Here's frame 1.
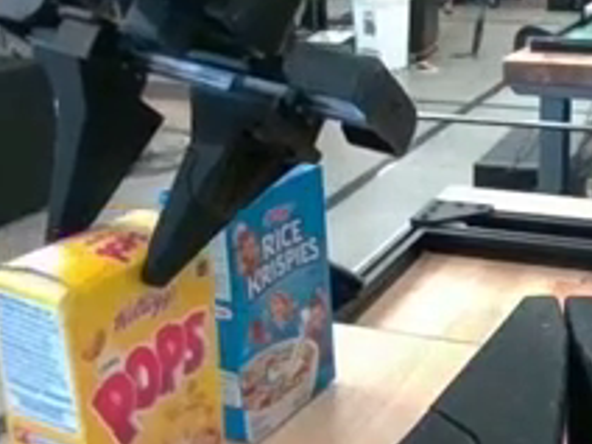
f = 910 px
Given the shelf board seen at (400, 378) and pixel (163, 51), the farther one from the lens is the shelf board seen at (400, 378).
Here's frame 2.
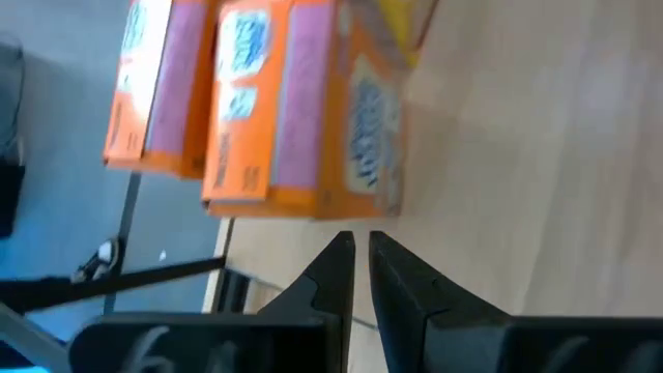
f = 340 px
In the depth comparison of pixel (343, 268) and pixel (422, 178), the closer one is pixel (343, 268).
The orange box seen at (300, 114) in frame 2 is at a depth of 96mm.
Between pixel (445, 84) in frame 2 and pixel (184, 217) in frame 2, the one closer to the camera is pixel (445, 84) in frame 2.
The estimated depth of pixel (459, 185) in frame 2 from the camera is 193mm.
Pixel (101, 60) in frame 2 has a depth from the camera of 1806mm.
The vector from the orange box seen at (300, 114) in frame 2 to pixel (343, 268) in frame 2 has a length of 46mm.
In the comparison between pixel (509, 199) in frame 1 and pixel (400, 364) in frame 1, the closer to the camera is pixel (400, 364) in frame 1.
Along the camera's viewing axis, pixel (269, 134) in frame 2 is 97mm out.
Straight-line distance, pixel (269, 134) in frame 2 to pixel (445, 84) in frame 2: 141mm.
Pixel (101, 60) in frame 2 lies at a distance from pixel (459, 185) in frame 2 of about 2212mm.
